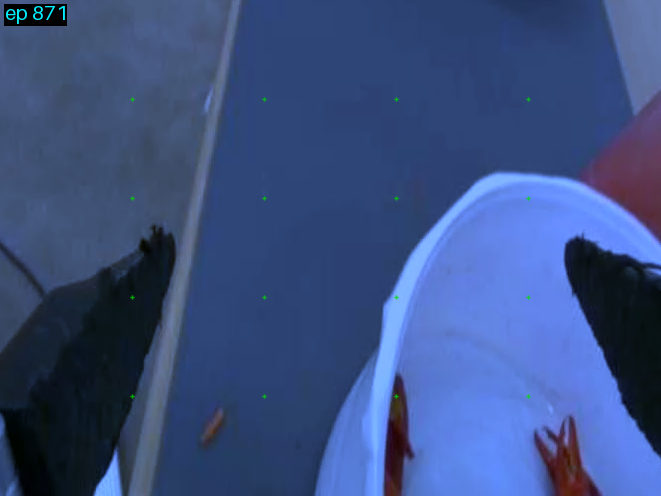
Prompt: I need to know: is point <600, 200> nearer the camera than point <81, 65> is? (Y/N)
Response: Y

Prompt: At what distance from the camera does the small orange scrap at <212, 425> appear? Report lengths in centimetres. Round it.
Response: 20

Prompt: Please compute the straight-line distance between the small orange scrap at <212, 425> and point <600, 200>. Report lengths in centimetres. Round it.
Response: 19

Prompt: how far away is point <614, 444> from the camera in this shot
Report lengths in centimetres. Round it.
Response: 25

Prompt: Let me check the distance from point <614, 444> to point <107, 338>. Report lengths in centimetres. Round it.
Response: 26

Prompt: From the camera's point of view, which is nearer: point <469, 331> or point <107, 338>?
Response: point <107, 338>

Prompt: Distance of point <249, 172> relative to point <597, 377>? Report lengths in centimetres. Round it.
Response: 20

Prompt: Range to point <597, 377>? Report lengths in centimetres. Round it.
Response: 25

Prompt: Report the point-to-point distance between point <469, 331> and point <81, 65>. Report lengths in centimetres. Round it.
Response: 108

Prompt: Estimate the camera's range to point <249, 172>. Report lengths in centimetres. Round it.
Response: 26

